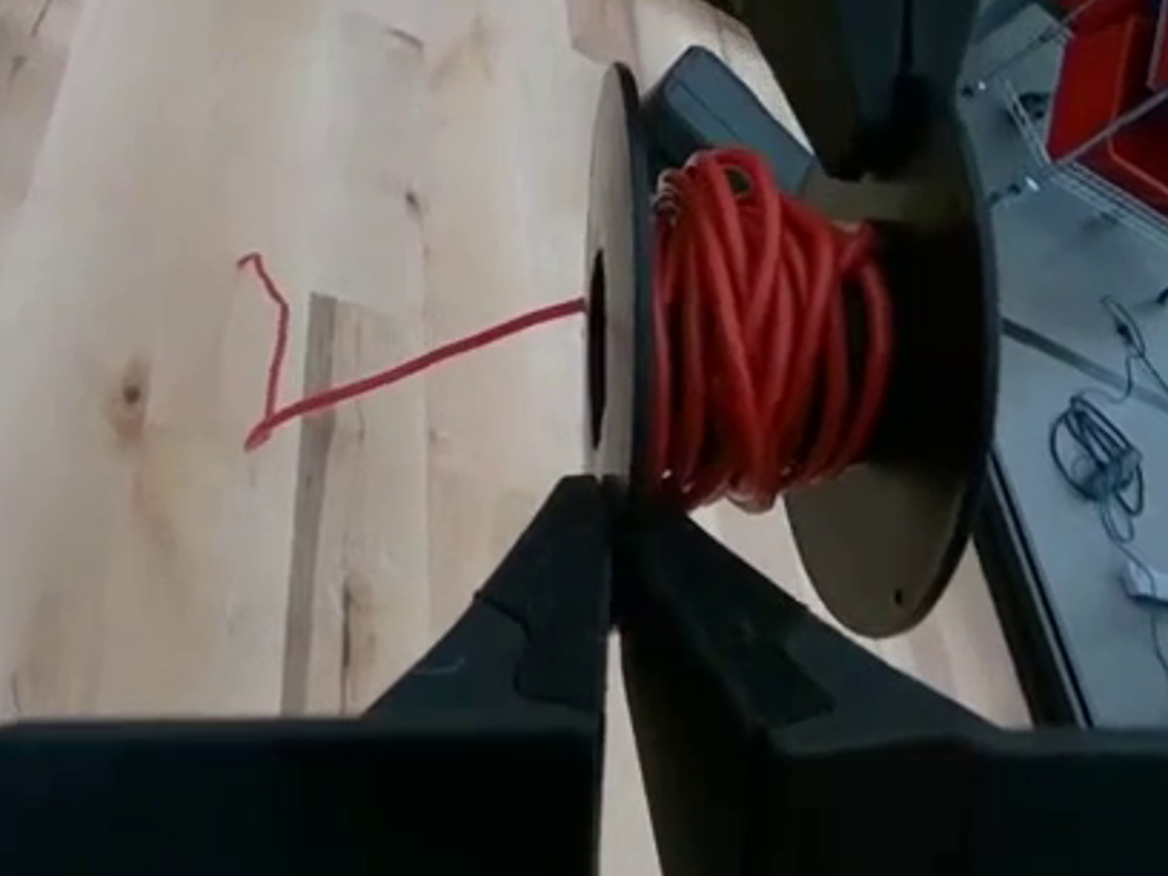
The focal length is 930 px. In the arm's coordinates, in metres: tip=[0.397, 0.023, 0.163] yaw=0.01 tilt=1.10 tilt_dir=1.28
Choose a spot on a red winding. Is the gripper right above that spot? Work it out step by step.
Red winding: pixel (768, 336)
Going straight down, the gripper lands at: (615, 522)
Gap right in the picture ≈ 0.004 m
Gap up in the picture ≈ 0.012 m
Picture right, in the arm's axes = (cos(yaw), sin(yaw)) = (cos(0.01), sin(0.01)) = (1.000, 0.010)
Picture up, in the arm's axes = (-sin(yaw), cos(yaw)) = (-0.010, 1.000)
Move = gap right * picture right + gap up * picture up = 0.004 * (1.000, 0.010) + 0.012 * (-0.010, 1.000) = (0.004, 0.012) m
Goal = tip + move = (0.397, 0.023) + (0.004, 0.012) = (0.401, 0.035) m
Length of the move = sqrt(0.004^2 + 0.012^2) = 0.013 m
Lined up (within 0.02 m)? 0.013 < 0.02, so yes
